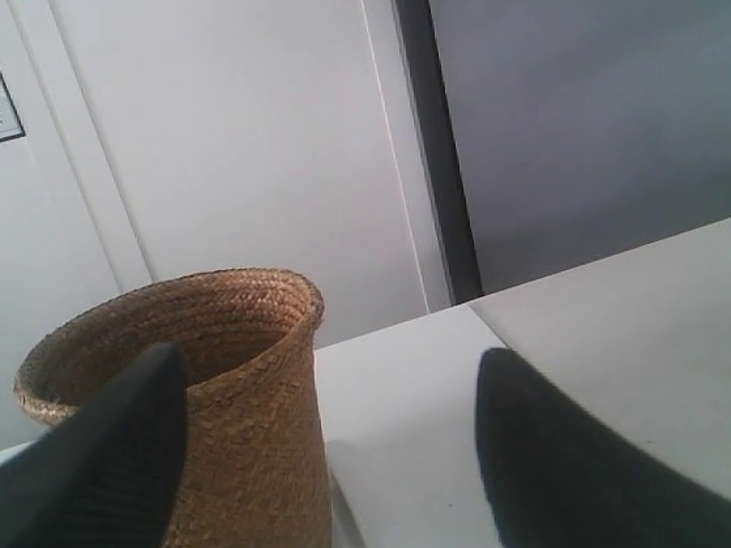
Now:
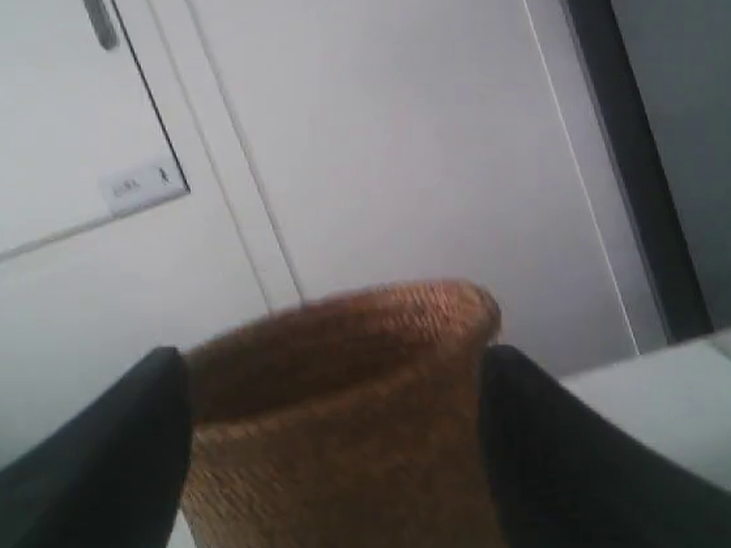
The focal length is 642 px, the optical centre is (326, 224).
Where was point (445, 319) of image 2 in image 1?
[282, 301]
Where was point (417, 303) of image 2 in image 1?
[260, 287]
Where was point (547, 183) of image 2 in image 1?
[367, 156]
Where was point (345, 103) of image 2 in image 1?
[191, 64]
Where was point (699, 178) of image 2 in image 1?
[483, 163]
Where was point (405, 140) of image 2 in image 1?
[247, 105]
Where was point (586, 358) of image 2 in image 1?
[385, 303]
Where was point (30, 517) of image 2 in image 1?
on the gripper
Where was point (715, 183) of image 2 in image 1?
[494, 169]
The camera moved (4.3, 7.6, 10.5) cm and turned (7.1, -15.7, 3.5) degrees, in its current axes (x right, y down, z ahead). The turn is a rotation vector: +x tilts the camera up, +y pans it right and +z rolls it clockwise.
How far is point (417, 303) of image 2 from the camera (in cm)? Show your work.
Same point in image 1: (260, 287)
Lens distortion: small
Without the rotation = (260, 287) rotated by (-7.1, 15.7, -3.5) degrees = (444, 369)
Parallax in y = 369 - 303 = 66 px
Pixels from centre = 369 - 224 = 145 px
Depth = (focal length · move down - pixels from centre · move ahead) / parallax = (642 · 7.6 - 145 · 10.5) / 66 = (4879.2 - 1522.5) / 66 = 3356.7 / 66 = 50.9 cm
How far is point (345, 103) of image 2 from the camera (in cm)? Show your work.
Same point in image 1: (191, 64)
Lens distortion: small
Without the rotation = (191, 64) rotated by (-7.1, 15.7, -3.5) degrees = (363, 152)
Parallax in y = 152 - 103 = 49 px
Pixels from centre = 152 - 224 = -72 px
Depth = (focal length · move down - pixels from centre · move ahead) / parallax = (642 · 7.6 - (-72) · 10.5) / 49 = (4879.2 - (-756)) / 49 = 5635.2 / 49 = 115.0 cm
